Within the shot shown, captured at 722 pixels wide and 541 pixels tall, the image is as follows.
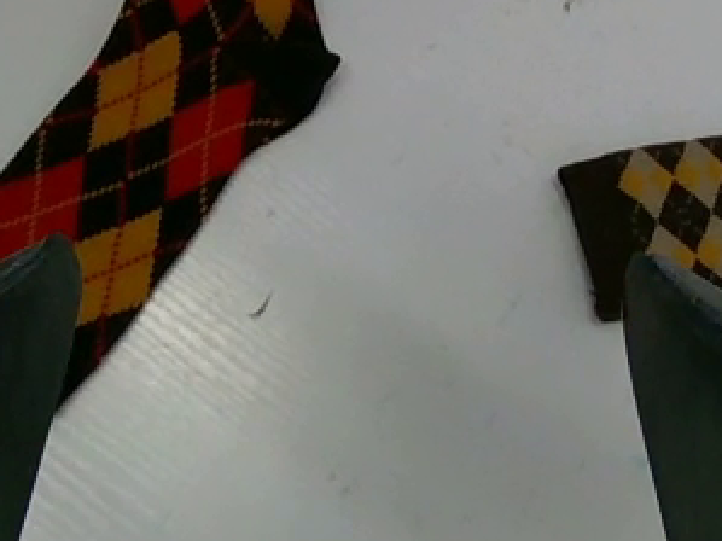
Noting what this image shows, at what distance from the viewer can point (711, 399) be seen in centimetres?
11.2

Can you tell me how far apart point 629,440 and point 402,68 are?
19.0cm

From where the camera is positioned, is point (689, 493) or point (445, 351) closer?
point (689, 493)

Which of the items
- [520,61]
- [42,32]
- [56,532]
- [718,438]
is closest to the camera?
[718,438]

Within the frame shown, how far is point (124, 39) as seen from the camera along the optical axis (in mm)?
391

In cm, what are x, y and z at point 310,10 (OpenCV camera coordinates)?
(-2.2, -11.4, 40.6)

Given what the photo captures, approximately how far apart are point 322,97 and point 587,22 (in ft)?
0.454

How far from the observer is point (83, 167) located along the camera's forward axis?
14.92 inches

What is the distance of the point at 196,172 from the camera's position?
1.269ft

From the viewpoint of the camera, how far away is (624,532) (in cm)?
40.4

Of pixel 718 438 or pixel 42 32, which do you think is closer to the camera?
pixel 718 438

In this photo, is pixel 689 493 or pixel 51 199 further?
pixel 51 199

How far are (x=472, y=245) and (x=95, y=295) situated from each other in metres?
0.158

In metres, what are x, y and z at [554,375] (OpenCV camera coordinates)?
(0.083, 0.044, 0.410)

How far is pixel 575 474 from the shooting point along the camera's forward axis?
1.326 ft

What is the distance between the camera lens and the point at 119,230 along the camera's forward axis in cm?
37.7

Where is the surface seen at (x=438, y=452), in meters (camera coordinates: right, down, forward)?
(0.032, 0.073, 0.395)

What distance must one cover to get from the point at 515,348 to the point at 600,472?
2.43 inches

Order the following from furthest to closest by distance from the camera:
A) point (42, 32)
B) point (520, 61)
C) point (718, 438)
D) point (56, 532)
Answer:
point (520, 61) > point (42, 32) > point (56, 532) > point (718, 438)

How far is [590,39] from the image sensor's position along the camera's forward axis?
444 millimetres

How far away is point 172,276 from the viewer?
0.386 metres

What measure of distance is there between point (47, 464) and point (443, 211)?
0.617ft
